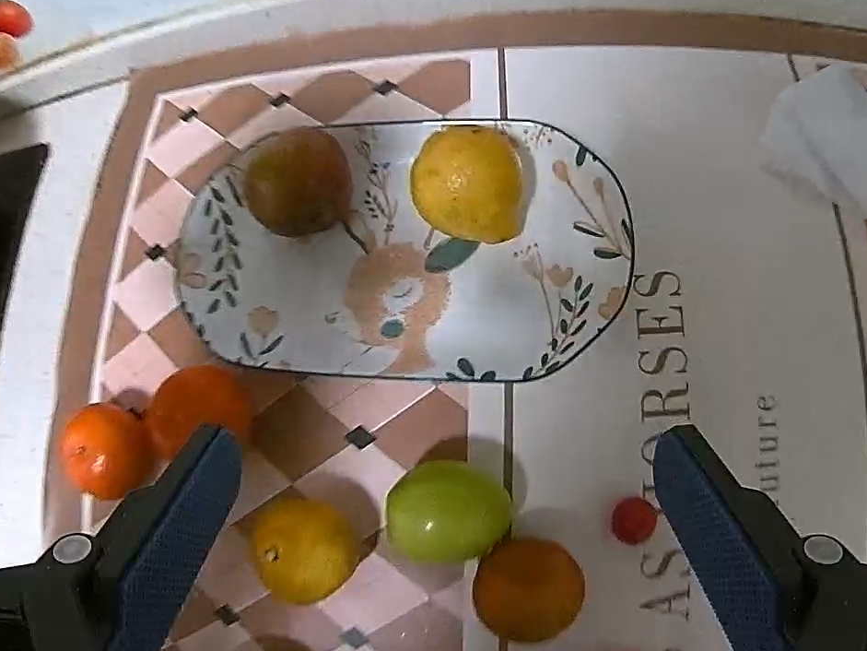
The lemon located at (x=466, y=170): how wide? That'd be about 6.0 centimeters.
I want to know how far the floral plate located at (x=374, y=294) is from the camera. It's 33.8 centimeters away.
